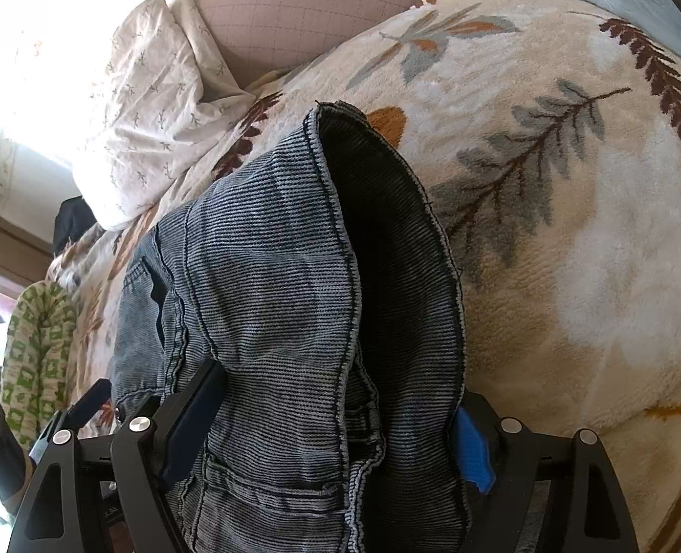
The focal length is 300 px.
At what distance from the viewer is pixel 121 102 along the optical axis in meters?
0.289

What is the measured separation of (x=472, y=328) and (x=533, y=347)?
1.04 inches

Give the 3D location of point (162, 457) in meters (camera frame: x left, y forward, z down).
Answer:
(0.045, 0.057, 0.047)

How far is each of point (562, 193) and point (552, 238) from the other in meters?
0.024

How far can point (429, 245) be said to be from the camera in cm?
9.6

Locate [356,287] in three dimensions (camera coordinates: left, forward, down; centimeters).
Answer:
(-0.5, 8.8, 0.3)

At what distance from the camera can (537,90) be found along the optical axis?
0.405 ft

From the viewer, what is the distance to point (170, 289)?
142 millimetres

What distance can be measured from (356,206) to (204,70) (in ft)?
1.168

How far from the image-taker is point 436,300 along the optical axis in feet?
0.309

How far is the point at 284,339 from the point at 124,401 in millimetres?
156

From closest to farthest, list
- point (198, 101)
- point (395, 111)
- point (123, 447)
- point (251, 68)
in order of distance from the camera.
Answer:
point (123, 447) → point (395, 111) → point (198, 101) → point (251, 68)

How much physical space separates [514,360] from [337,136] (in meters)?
0.101

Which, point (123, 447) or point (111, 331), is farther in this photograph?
point (111, 331)

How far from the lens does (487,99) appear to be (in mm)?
141

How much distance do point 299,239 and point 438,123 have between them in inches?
4.86

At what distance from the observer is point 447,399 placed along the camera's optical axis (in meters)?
0.085

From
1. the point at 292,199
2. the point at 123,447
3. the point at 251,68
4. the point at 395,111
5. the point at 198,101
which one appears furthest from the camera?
the point at 251,68

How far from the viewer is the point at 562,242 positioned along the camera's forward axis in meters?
0.097

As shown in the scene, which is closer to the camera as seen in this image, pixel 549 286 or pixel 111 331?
pixel 549 286

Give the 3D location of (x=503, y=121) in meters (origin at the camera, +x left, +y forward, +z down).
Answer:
(-0.090, 0.131, -0.084)

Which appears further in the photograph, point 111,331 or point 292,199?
point 111,331

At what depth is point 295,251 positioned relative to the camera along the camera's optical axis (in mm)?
92
